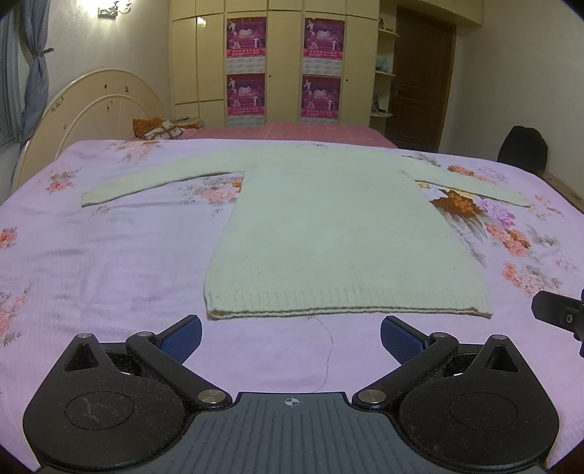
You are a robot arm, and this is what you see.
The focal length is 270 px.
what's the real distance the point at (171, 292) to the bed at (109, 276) Close to 3.5 in.
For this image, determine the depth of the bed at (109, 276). Roughly 10.2 in from the viewpoint.
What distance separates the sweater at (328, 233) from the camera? Estimated at 12.9 in.
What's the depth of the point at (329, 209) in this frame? Around 14.4 in.
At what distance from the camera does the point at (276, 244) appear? It's roughly 12.1 in from the lens.
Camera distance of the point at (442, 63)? It's about 88.0 in away.
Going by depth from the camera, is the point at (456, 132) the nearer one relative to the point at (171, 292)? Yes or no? No
